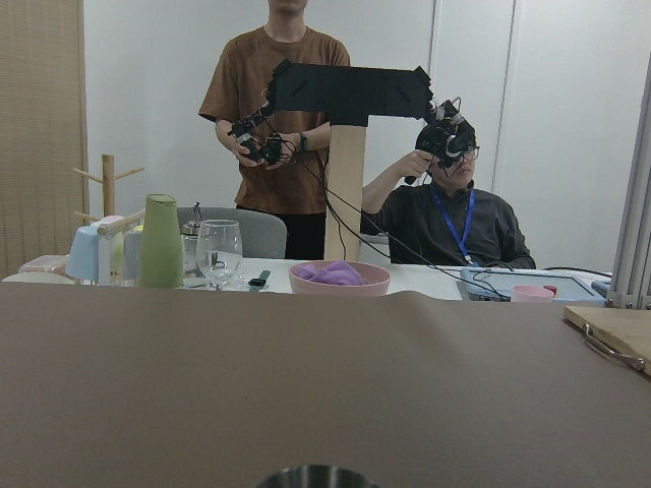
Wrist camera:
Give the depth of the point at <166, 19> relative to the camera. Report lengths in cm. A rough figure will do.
235cm.
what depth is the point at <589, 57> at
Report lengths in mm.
2518mm.
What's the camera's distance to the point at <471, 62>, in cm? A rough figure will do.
249cm.
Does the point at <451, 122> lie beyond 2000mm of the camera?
No.
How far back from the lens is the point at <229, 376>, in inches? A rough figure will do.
18in.
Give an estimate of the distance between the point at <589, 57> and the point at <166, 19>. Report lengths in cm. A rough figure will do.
221cm.
